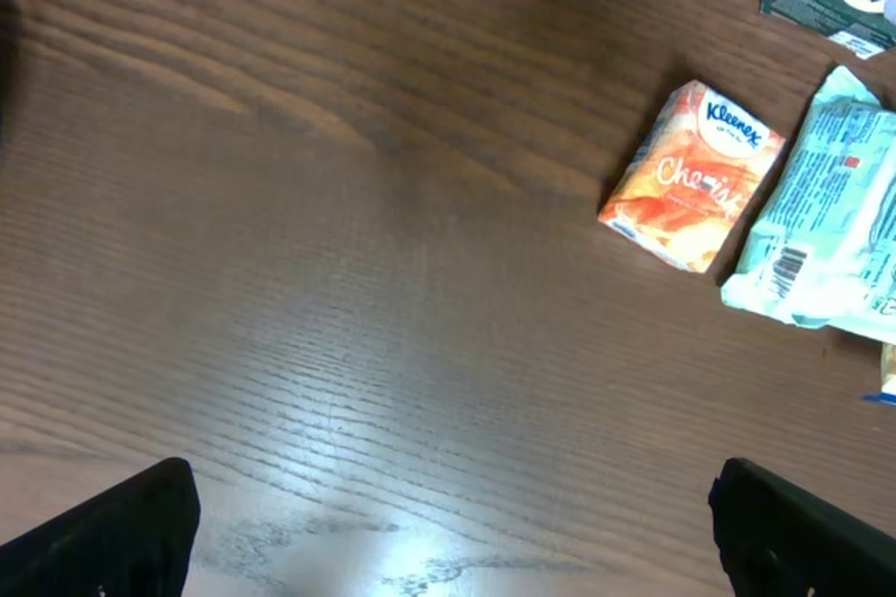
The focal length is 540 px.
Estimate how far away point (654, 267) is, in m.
0.276
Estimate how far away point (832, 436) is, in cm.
29.0
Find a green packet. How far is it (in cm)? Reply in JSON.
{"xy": [828, 256], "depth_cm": 23.9}
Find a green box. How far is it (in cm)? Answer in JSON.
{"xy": [868, 25], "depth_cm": 24.9}
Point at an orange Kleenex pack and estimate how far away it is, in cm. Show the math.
Location: (709, 150)
Endpoints: (647, 249), (736, 106)
Size in the image = sqrt((736 - 647)^2 + (249 - 106)^2) = 168 px
Real size ≈ 7.4 cm
Depth = focal length * real size / size in the image = 540 * 7.4 / 168 = 23.8 cm
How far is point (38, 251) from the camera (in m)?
0.258
